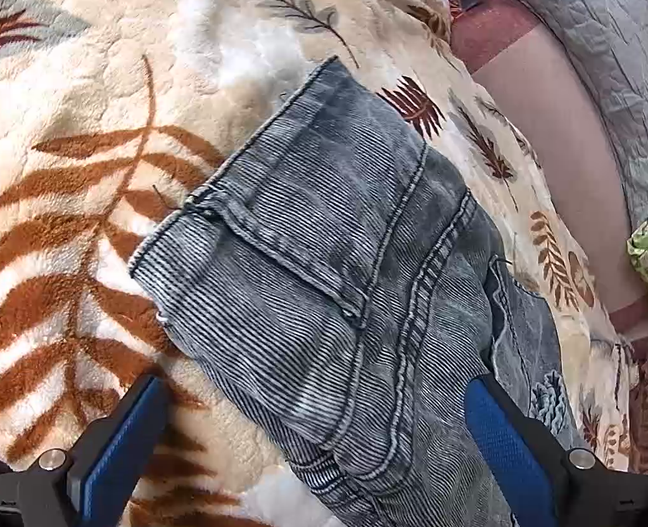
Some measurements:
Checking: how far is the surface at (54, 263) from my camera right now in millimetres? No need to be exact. Approximately 96 mm.
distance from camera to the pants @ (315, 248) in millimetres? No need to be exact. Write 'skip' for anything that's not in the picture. Approximately 127 mm.
